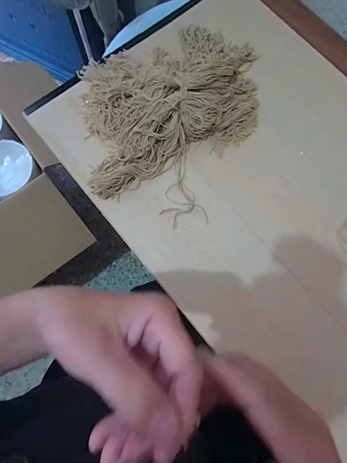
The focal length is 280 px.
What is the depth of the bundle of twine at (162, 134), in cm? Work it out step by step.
Opposite edges: (188, 26), (188, 213)
Physical size ≈ 36.2 cm
Size in the image = 213 - 26 = 187 px
Distance from the camera = focal length × physical size / size in the image = 280 × 36.2 / 187 = 54.2 cm
